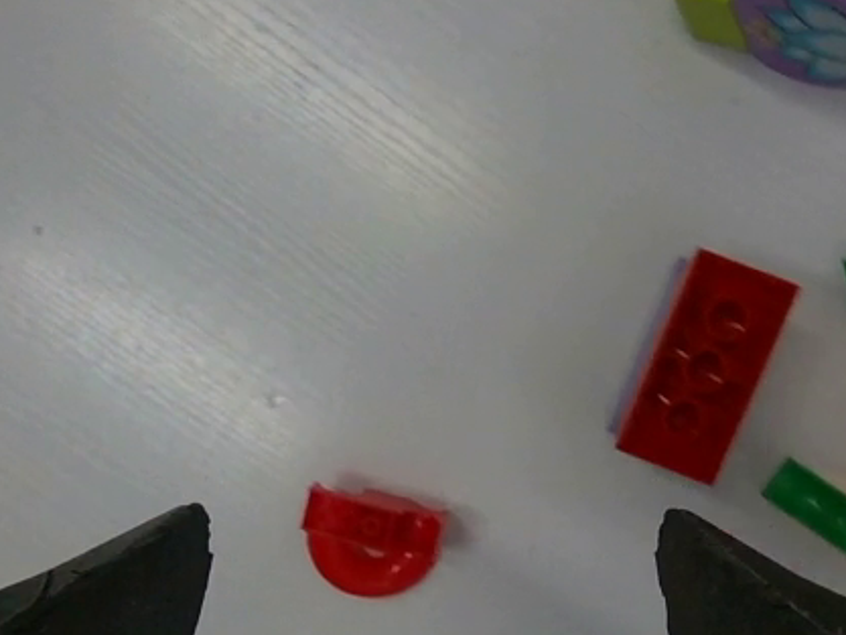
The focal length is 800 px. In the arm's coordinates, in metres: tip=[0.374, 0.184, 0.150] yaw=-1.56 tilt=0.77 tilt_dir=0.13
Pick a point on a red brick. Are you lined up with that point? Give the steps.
Red brick: pixel (709, 364)
Spot straight below the gripper: (491, 435)
Offset right in the picture ≈ 0.067 m
Offset up in the picture ≈ 0.026 m
Picture right, in the arm's axes = (cos(yaw), sin(yaw)) = (cos(-1.56), sin(-1.56)) = (0.011, -1.000)
Picture up, in the arm's axes = (-sin(yaw), cos(yaw)) = (1.000, 0.011)
Move = offset right × picture right + offset up × picture up = 0.067 × (0.011, -1.000) + 0.026 × (1.000, 0.011) = (0.027, -0.067) m
Target = tip + move = (0.374, 0.184) + (0.027, -0.067) = (0.401, 0.117) m
Distance to move = √(0.027² + (-0.067)²) = 0.072 m
Lined up (within 0.02 m)? 0.072 ≥ 0.02, so no
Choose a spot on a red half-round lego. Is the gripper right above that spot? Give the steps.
Red half-round lego: pixel (376, 536)
Spot straight below the gripper: (491, 435)
Offset right in the picture ≈ -0.038 m
Offset up in the picture ≈ -0.035 m
Picture right, in the arm's axes = (cos(yaw), sin(yaw)) = (cos(-1.56), sin(-1.56)) = (0.011, -1.000)
Picture up, in the arm's axes = (-sin(yaw), cos(yaw)) = (1.000, 0.011)
Move = offset right × picture right + offset up × picture up = -0.038 × (0.011, -1.000) + (-0.035) × (1.000, 0.011) = (-0.035, 0.038) m
Target = tip + move = (0.374, 0.184) + (-0.035, 0.038) = (0.339, 0.222) m
Distance to move = √((-0.035)² + 0.038²) = 0.052 m
Lined up (within 0.02 m)? 0.052 ≥ 0.02, so no
